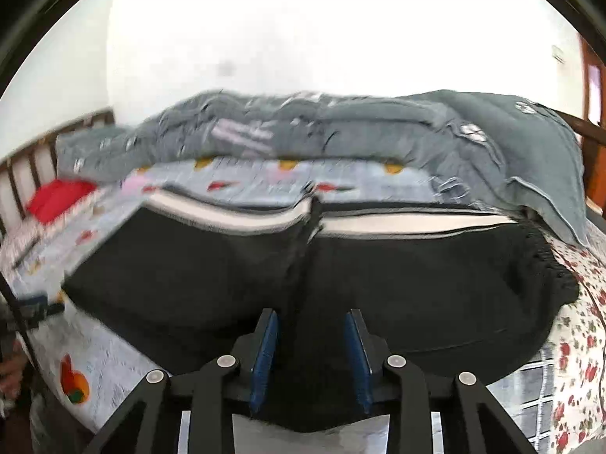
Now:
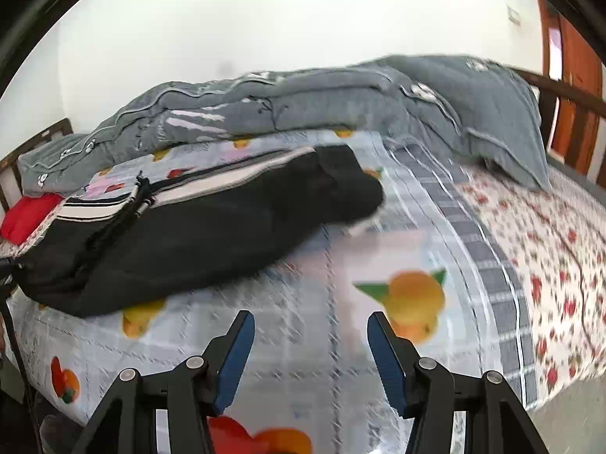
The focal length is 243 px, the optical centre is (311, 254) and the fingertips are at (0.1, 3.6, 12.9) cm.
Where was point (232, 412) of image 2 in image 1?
out of view
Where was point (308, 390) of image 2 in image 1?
[333, 446]
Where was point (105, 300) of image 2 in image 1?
[130, 310]
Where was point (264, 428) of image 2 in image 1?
out of view
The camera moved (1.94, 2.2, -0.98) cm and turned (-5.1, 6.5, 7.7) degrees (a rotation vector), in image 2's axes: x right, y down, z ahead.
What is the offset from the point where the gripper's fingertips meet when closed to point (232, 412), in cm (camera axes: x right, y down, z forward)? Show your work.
In image 1: out of view, so can't triangulate
Depth by eye ~ 14.0 cm
Right of the camera ~ -5.7 cm
Down from the camera ~ 11.3 cm
Offset = (right, down, depth) - fingertips = (-5.7, 11.3, 14.0) - (0.1, 3.6, 12.9) = (-5.8, 7.7, 1.1) cm
If I closed now, would that point be between the fingertips? no
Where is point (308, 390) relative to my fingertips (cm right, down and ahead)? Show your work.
In image 1: (333, 446)
Lens distortion: too large to triangulate
Depth by eye ~ 15.1 cm
Right of the camera ~ -0.2 cm
Down from the camera ~ 9.5 cm
Offset = (right, down, depth) - fingertips = (-0.2, 9.5, 15.1) - (0.1, 3.6, 12.9) = (-0.3, 5.9, 2.2) cm
If I closed now, would that point be between the fingertips? no
